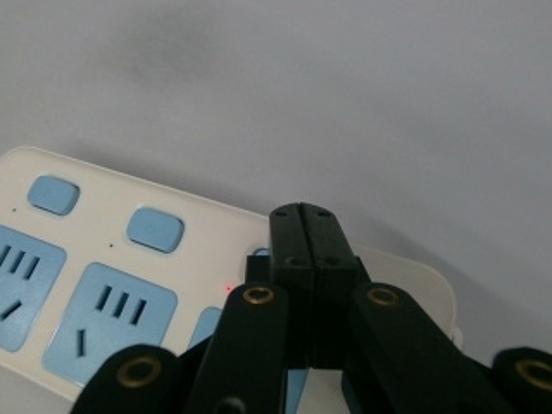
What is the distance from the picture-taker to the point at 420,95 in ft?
0.51

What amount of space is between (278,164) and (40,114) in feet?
0.40

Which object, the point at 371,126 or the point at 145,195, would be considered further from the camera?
the point at 371,126

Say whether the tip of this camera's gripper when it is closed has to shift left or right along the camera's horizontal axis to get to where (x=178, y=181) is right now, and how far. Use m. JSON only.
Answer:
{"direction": "left", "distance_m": 0.045}

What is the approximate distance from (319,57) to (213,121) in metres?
0.06

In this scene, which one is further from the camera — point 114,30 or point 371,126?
point 114,30

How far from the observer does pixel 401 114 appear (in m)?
0.15

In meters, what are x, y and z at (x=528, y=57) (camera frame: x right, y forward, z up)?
(0.100, 0.153, 0.059)

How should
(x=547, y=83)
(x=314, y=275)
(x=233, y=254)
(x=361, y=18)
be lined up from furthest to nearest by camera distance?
(x=361, y=18) → (x=547, y=83) → (x=233, y=254) → (x=314, y=275)

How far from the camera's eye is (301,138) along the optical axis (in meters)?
0.15

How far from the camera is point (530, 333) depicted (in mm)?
122

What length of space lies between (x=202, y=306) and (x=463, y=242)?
9.2 centimetres

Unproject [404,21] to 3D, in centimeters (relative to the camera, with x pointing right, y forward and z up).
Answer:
(5.6, 16.7, 8.2)

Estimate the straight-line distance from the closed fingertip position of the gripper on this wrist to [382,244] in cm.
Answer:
4.3

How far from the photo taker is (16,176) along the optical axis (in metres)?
0.13

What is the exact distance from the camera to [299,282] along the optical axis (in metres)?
0.07

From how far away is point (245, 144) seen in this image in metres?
0.16

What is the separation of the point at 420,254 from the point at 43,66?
7.93 inches

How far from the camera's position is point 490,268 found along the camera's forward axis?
130mm

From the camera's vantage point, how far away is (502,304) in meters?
0.13

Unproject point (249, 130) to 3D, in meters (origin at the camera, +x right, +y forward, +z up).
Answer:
(-0.012, 0.160, 0.033)

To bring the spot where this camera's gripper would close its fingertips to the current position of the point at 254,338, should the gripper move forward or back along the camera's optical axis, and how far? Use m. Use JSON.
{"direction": "back", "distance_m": 0.056}

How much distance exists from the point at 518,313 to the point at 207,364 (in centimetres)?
11.5

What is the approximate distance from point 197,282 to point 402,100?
10.8 centimetres

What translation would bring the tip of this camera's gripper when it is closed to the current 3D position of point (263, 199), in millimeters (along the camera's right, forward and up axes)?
(-9, 36, 10)

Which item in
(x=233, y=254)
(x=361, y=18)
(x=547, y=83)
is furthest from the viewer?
(x=361, y=18)
